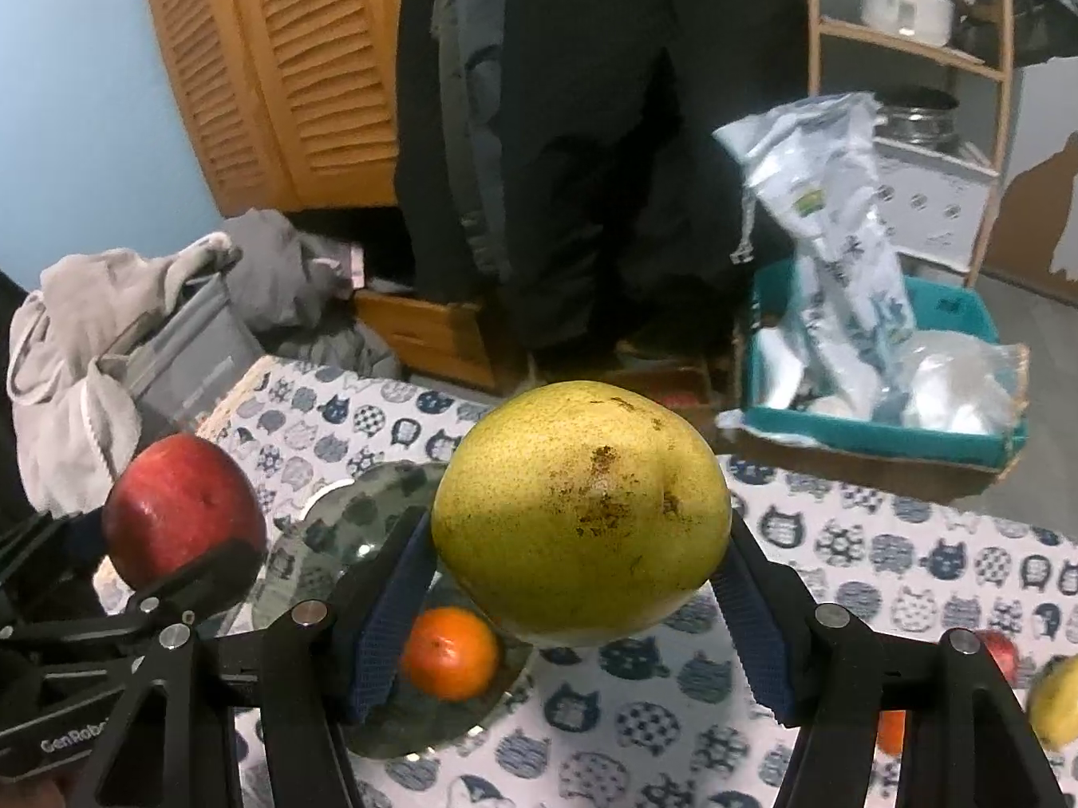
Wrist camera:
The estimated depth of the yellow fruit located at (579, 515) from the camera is 82 millimeters.
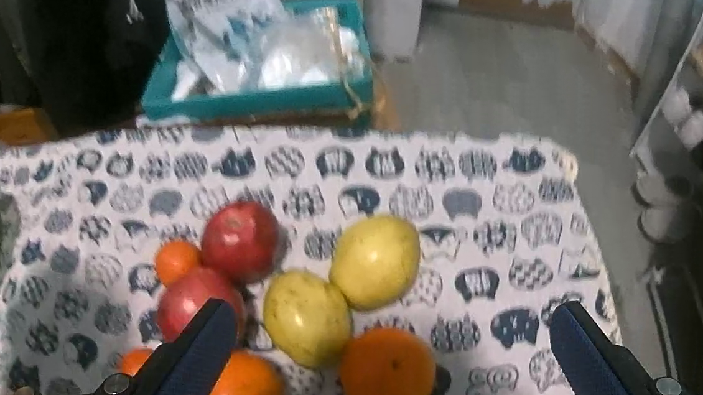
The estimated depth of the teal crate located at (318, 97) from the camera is 517 millimeters.
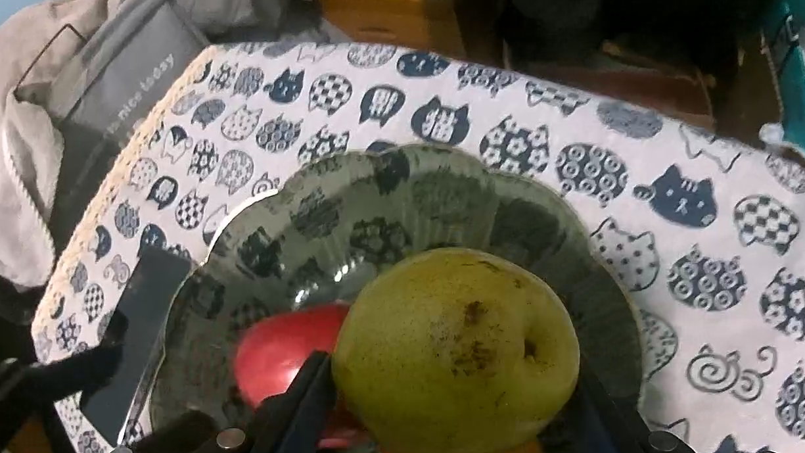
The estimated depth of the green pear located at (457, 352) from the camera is 81 millimeters.
